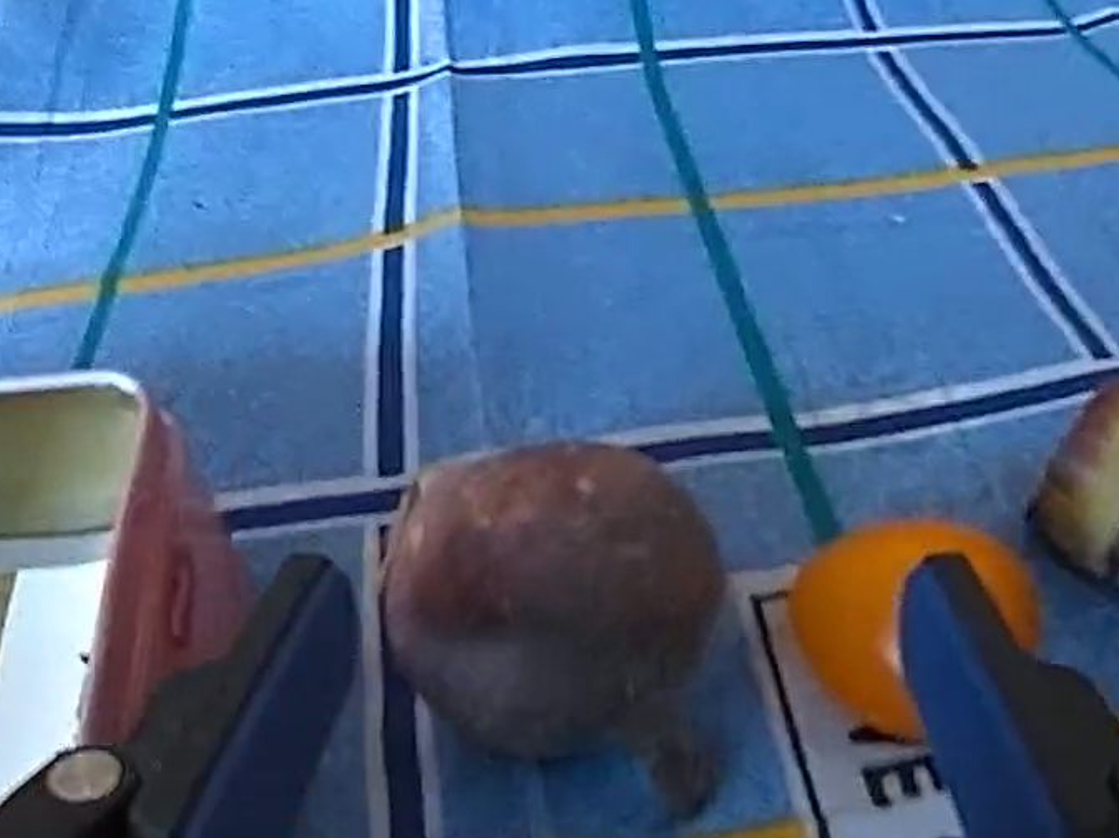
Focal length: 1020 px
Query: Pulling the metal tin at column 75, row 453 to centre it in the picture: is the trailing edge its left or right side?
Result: left
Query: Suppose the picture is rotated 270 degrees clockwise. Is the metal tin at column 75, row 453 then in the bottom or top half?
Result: bottom
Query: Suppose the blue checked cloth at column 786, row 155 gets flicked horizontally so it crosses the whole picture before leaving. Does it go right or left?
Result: left
